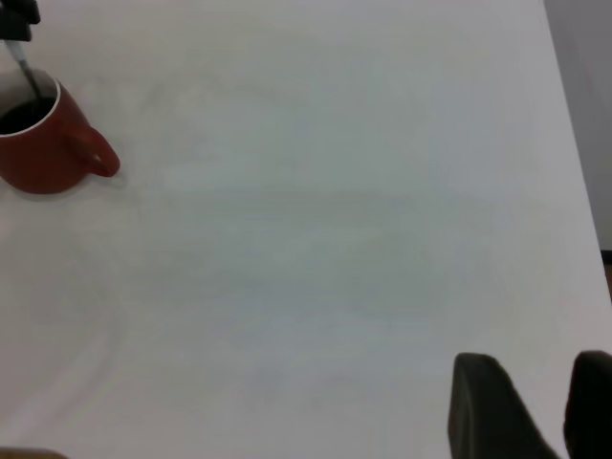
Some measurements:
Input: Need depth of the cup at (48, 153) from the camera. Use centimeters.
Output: 51.6 cm
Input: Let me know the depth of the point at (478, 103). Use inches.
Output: 24.3 in
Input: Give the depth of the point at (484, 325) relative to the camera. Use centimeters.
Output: 49.7 cm
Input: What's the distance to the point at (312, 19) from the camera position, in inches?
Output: 26.5 in
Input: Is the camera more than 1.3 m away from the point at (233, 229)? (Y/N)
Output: N
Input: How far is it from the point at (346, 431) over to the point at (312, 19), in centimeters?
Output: 45.7 cm
